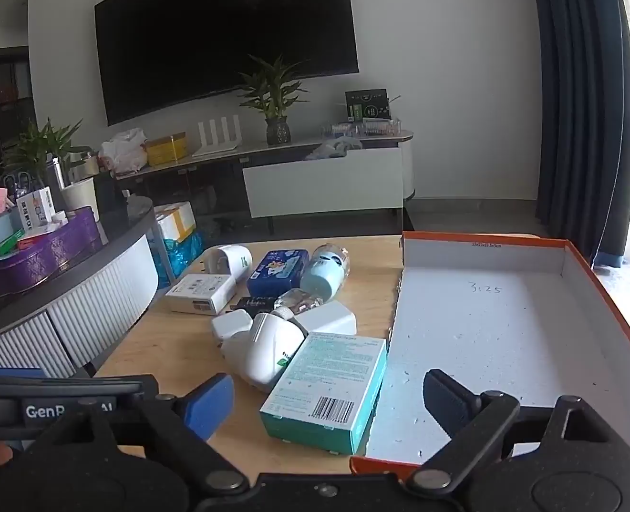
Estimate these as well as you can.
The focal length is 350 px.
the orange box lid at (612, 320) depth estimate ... 239 millimeters.
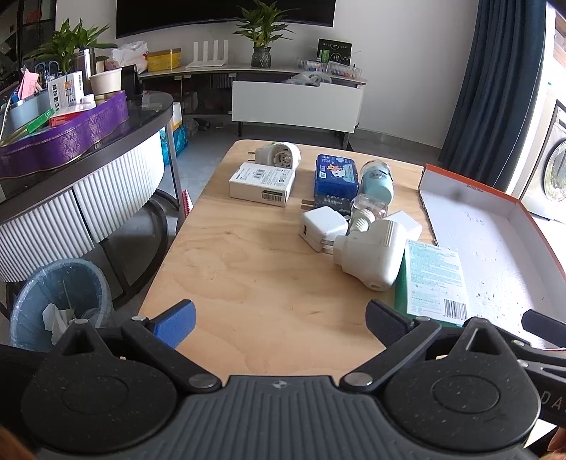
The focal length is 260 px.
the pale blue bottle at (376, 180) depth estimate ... 326 millimeters.
